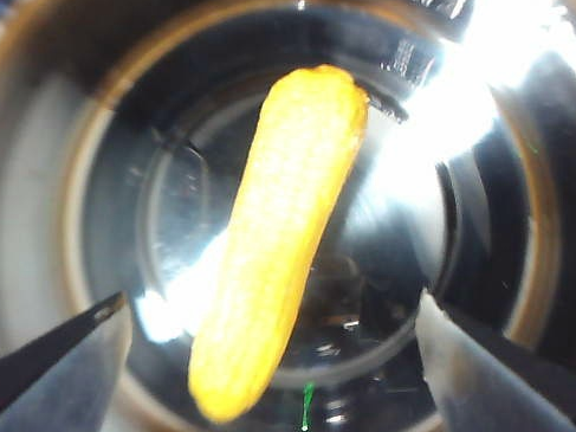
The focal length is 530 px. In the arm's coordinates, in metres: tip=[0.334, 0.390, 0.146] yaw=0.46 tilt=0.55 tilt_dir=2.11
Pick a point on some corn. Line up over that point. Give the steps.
Corn: pixel (283, 233)
Going straight down, the gripper lands at: (279, 304)
Gap right in the picture: about 0.002 m
Gap up in the picture: about 0.024 m
Picture right, in the arm's axes = (cos(yaw), sin(yaw)) = (cos(0.46), sin(0.46)) = (0.896, 0.444)
Picture up, in the arm's axes = (-sin(yaw), cos(yaw)) = (-0.444, 0.896)
Move = gap right * picture right + gap up * picture up = 0.002 * (0.896, 0.444) + 0.024 * (-0.444, 0.896) = (-0.009, 0.022) m
New position = tip + move = (0.334, 0.390) + (-0.009, 0.022) = (0.325, 0.412) m
Length of the move = sqrt((-0.009)^2 + 0.022^2) = 0.024 m
Lined up to begin with (within 0.02 m)? 0.024 >= 0.02, so no
